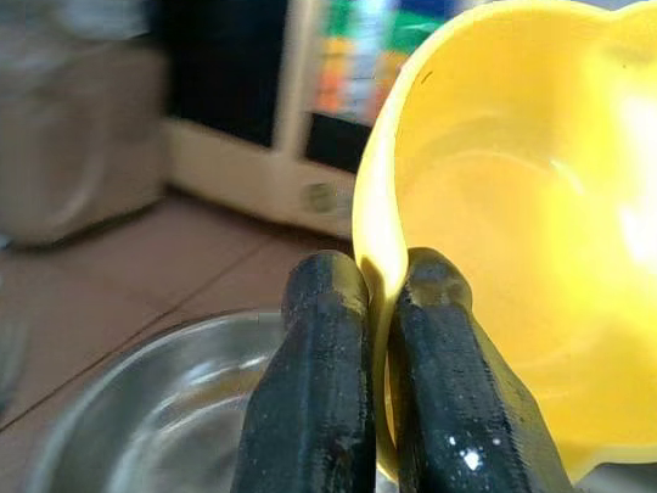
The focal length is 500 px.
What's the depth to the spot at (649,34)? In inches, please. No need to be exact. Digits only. 6
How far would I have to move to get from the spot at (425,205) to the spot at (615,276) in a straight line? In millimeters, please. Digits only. 69
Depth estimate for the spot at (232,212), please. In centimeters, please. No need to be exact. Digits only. 36
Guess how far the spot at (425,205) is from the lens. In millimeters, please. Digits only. 154
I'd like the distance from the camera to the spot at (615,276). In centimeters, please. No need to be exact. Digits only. 16
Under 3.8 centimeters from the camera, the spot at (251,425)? No
